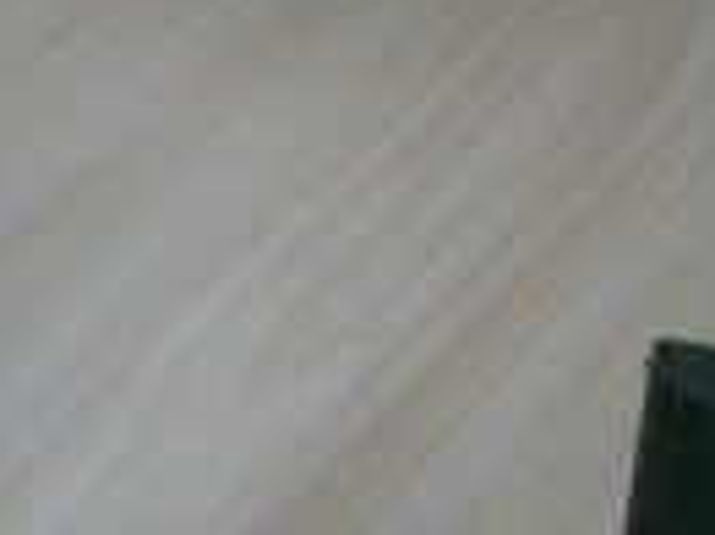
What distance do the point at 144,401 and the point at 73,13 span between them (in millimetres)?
77

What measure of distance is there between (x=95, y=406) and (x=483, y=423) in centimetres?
5.2

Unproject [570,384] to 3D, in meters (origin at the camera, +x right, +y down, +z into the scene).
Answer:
(0.028, 0.016, 0.174)

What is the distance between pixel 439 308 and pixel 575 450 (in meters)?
0.027

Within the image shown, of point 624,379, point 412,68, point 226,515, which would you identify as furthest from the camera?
point 412,68

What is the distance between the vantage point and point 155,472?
0.497 feet

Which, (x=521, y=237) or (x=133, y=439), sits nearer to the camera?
(x=133, y=439)

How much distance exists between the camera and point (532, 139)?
202mm

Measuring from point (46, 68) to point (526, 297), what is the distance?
0.084 m

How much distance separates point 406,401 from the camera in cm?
16.6

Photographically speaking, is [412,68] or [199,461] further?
[412,68]

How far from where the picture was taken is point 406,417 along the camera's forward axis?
165mm

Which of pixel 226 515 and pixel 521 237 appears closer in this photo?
pixel 226 515

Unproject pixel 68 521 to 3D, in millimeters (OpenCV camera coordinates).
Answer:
(-36, 32, 144)

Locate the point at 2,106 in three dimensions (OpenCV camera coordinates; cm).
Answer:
(-5.7, -2.6, 18.4)

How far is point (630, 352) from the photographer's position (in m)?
0.179

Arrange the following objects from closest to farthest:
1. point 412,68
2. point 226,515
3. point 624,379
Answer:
point 226,515 → point 624,379 → point 412,68

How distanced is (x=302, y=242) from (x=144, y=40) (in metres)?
0.048

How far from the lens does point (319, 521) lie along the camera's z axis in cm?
15.2

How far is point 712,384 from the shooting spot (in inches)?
3.79

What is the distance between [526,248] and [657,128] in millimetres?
37

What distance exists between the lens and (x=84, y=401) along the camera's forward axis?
15.5 centimetres

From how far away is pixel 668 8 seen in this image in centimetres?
22.8
